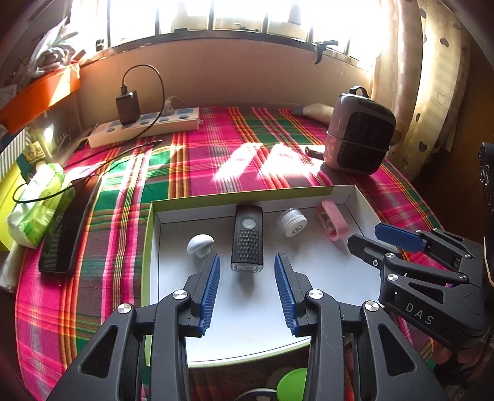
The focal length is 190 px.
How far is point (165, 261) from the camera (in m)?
0.165
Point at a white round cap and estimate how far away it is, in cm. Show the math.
Pixel: (291, 222)
Opposite edges: (281, 229), (302, 214)
Apparent span = √((302 − 281)² + (229 − 214)²) = 26 px
Real span ≈ 2.6 cm
Depth = focal length × real span / apparent span = 190 × 2.6 / 26 = 19.0 cm
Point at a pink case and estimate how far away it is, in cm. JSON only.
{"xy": [332, 224], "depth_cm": 20.0}
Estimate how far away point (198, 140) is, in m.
0.314
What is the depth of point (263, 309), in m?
0.146
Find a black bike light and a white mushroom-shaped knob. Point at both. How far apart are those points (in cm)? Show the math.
Black bike light: at (248, 239), depth ≈ 16.5 cm
White mushroom-shaped knob: at (200, 244), depth ≈ 15.7 cm
Offset across the image ≈ 4.1 cm
Depth offset = 16.5 − 15.7 = 0.8 cm
Straight-line distance = √(offset across the image² + depth offset²) = √(4.1² + 0.8²) = 4.2 cm
